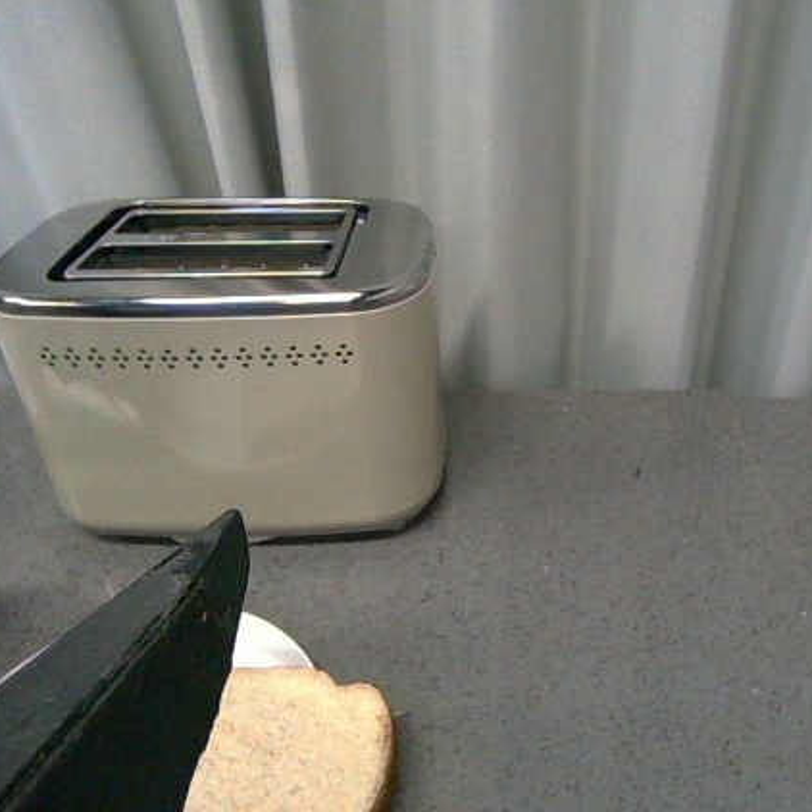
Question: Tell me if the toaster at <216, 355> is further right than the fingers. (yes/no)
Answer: No.

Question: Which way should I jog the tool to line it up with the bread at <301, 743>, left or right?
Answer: left

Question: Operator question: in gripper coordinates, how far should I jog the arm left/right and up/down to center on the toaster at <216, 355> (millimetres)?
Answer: left by 152, down by 133

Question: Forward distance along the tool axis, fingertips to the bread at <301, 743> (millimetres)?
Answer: 136

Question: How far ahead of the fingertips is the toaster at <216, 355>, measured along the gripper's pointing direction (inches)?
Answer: 11.0

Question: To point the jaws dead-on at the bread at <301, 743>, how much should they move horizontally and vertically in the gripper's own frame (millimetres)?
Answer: left by 92, down by 255

